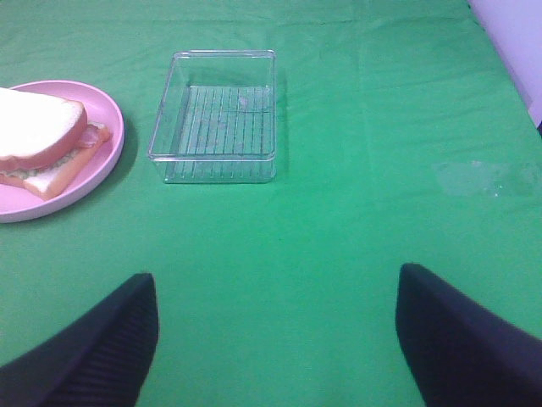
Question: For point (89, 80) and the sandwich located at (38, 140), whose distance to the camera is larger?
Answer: point (89, 80)

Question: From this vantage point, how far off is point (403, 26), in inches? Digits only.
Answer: 25.7

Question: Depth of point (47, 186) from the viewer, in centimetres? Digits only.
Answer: 42.9

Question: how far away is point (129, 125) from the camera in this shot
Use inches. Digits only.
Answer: 20.3

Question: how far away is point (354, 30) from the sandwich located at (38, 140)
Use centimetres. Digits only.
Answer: 46.1

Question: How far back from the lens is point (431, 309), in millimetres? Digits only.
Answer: 98

